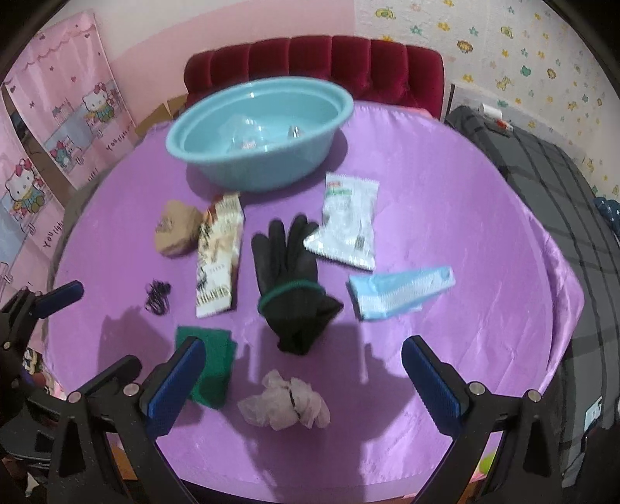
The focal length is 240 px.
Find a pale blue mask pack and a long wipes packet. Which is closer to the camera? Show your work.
Pale blue mask pack: at (399, 293), depth: about 19.1 cm
Long wipes packet: at (219, 252), depth: about 24.8 cm
Depths: 19.1 < 24.8
Closer: pale blue mask pack
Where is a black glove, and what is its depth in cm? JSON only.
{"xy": [288, 275], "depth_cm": 20.9}
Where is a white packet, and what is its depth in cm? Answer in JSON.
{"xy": [347, 229], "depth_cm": 23.9}
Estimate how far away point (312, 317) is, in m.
0.176
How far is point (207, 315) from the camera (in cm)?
23.3
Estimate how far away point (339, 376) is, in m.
0.195
